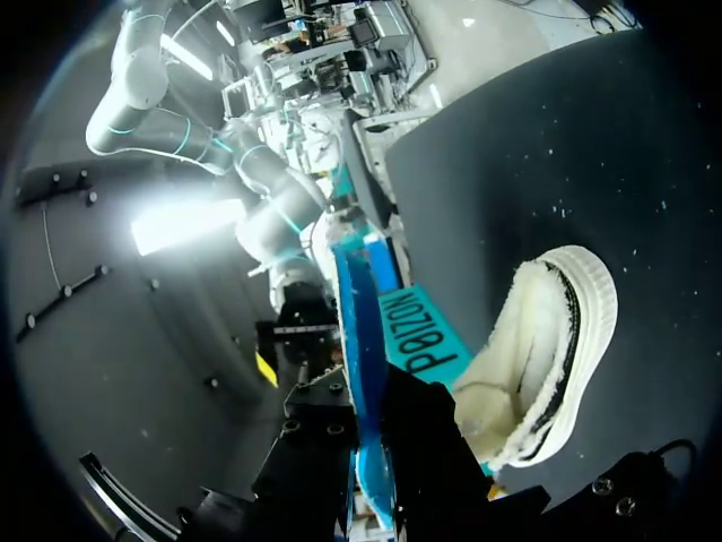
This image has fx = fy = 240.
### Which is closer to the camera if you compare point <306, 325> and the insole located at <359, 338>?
The insole located at <359, 338>.

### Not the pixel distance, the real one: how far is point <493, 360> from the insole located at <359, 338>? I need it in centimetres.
14.4 centimetres.

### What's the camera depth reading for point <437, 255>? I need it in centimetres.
45.0 centimetres.

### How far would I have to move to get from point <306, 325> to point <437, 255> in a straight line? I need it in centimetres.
28.3 centimetres.

